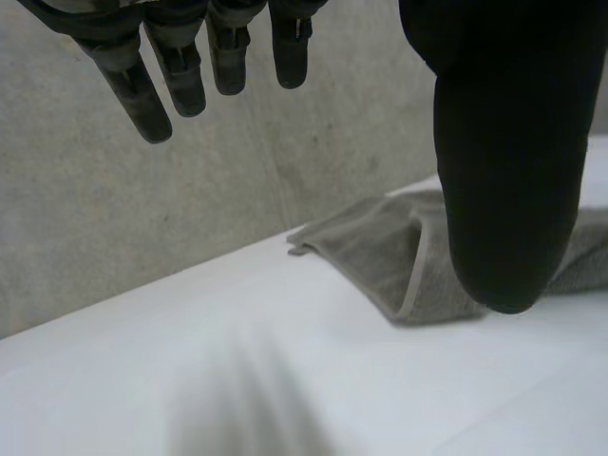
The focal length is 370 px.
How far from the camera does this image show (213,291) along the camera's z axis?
20.56 inches

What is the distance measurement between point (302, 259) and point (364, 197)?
29.1 centimetres

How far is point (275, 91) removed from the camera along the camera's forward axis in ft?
2.217

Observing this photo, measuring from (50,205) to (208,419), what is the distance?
1.599ft

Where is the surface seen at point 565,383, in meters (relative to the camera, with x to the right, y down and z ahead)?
(0.151, 0.088, 0.213)

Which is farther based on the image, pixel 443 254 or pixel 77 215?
pixel 77 215

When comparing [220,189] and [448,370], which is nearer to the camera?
[448,370]

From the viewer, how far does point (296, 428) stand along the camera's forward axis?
0.240m

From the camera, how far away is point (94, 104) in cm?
57.8

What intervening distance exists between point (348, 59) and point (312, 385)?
630 millimetres

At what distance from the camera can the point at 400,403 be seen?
0.774 ft

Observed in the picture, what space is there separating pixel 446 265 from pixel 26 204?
2.009 ft

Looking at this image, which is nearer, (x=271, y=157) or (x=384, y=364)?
(x=384, y=364)

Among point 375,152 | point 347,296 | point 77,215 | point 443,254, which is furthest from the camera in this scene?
point 375,152

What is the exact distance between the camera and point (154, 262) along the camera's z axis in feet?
2.144

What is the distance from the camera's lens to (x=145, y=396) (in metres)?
0.317

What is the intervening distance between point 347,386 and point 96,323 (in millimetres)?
424

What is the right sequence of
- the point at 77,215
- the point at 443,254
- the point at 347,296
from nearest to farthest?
the point at 443,254, the point at 347,296, the point at 77,215

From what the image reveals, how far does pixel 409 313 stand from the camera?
0.985 feet

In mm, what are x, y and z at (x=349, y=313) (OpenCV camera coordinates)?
(43, 79, 360)

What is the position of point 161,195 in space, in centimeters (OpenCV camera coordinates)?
(-24.7, -6.2, 63.8)

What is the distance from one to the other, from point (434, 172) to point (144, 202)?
0.602 meters

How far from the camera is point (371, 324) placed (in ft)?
1.077
